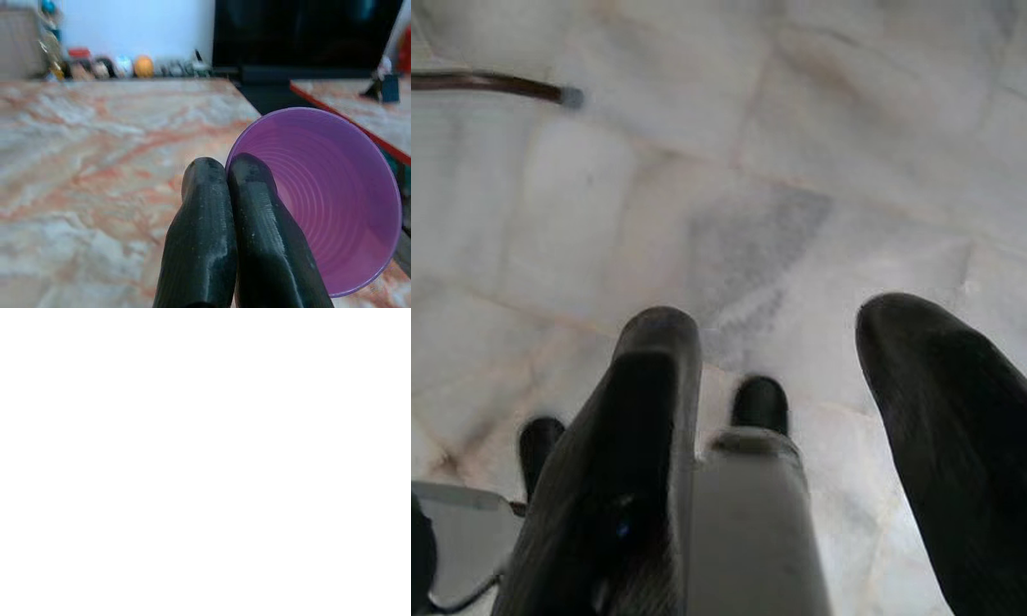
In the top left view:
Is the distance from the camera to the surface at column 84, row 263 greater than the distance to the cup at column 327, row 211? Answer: yes
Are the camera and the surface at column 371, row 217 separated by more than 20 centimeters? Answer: no
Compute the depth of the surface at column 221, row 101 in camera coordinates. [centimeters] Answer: 69.6
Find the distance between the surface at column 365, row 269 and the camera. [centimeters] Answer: 9.5
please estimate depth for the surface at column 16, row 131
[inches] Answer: 19.9
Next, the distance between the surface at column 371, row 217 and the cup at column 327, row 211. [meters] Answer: 0.025
